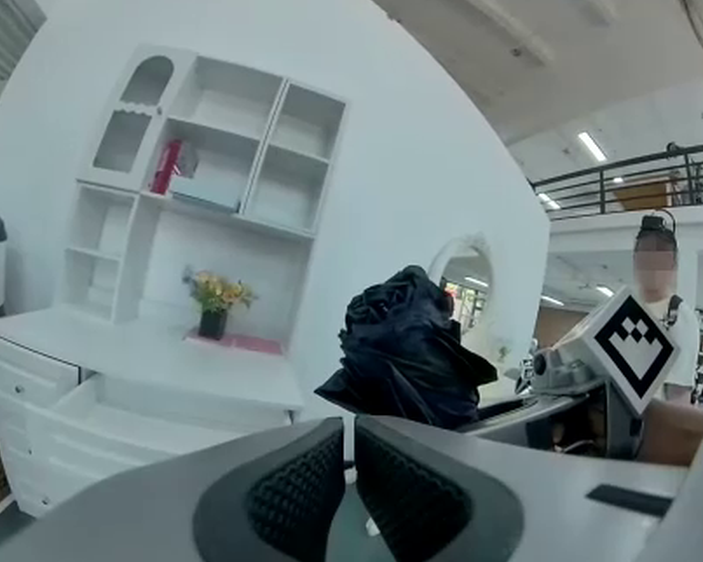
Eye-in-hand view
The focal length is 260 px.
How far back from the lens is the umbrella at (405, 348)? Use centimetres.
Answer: 16.1 cm
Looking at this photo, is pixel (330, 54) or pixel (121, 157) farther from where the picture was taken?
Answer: Pixel (330, 54)
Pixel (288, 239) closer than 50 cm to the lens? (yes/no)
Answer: No
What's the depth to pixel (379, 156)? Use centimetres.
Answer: 136.1 cm
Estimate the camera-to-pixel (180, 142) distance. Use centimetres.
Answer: 88.1 cm
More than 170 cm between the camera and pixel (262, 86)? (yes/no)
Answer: No
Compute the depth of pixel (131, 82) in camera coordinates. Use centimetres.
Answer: 73.0 cm
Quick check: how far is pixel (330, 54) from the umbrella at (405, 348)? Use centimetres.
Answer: 171.5 cm
